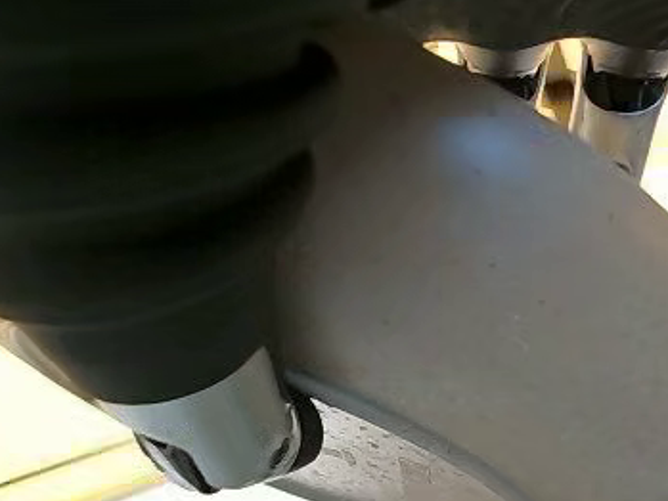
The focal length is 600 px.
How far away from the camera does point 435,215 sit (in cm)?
8.4

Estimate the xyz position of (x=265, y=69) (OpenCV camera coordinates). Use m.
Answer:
(-0.006, -0.016, 0.059)

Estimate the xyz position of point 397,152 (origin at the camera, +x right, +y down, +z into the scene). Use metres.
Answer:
(0.009, -0.013, 0.085)

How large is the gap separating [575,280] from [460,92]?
0.101 ft

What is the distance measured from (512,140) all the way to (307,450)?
64 millimetres

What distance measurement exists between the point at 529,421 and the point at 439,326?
21 millimetres

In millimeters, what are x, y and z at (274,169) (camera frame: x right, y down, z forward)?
(-6, -8, 66)

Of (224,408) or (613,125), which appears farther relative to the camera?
(613,125)

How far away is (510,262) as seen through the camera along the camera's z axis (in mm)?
83

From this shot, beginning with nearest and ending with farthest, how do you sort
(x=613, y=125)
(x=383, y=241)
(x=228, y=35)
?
(x=228, y=35) → (x=383, y=241) → (x=613, y=125)

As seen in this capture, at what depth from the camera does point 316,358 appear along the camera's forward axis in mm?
88

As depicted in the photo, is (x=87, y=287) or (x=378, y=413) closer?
(x=87, y=287)

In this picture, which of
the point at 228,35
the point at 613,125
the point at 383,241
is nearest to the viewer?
the point at 228,35

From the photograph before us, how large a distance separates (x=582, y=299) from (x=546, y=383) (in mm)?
14

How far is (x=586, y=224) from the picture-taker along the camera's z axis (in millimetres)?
86

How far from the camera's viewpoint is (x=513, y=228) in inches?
3.30

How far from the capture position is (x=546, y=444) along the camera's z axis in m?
0.088

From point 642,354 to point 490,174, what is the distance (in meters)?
0.036

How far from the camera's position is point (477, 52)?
11.4 cm

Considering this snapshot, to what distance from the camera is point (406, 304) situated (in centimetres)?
8.4

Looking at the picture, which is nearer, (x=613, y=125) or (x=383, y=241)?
(x=383, y=241)

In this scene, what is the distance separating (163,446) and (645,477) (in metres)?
0.079

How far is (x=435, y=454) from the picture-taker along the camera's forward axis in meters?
0.090
